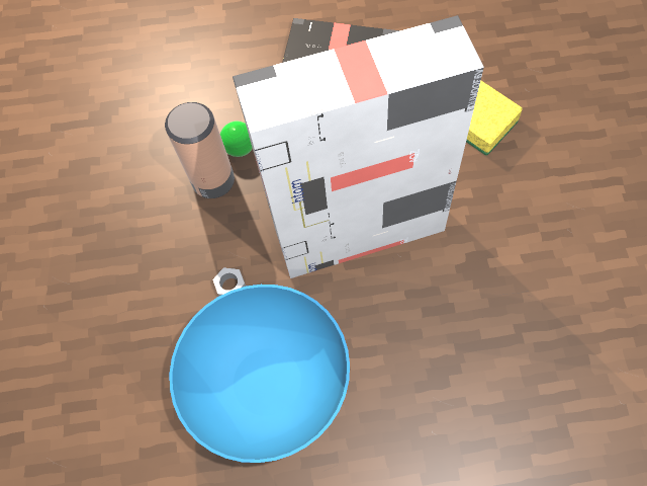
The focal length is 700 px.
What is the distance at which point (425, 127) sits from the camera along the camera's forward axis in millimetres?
608

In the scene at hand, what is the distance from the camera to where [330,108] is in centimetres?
54.3

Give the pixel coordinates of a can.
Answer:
(200, 149)

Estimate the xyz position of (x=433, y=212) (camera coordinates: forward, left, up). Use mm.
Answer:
(776, -122, 34)

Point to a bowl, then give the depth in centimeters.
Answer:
[259,373], 77.5 centimeters

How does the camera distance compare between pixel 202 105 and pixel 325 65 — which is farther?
pixel 202 105

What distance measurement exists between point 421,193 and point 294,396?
25.7 centimetres

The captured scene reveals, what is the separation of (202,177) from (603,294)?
1.582 feet

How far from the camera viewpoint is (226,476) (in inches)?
29.01

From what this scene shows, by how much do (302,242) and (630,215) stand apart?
1.328 ft

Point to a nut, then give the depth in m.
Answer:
(226, 275), 0.818 m

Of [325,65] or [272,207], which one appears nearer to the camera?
[325,65]

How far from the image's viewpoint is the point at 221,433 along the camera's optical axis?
732 mm

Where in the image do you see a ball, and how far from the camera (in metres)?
[236,139], 0.857 metres

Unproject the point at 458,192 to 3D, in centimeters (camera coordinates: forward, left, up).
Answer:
(85.6, -16.6, 6.2)

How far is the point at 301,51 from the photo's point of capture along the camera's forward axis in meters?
0.92

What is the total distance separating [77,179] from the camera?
2.929 feet

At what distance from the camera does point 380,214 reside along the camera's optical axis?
2.425 feet

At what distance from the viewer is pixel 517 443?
2.400 feet

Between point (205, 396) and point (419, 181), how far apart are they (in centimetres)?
32.0
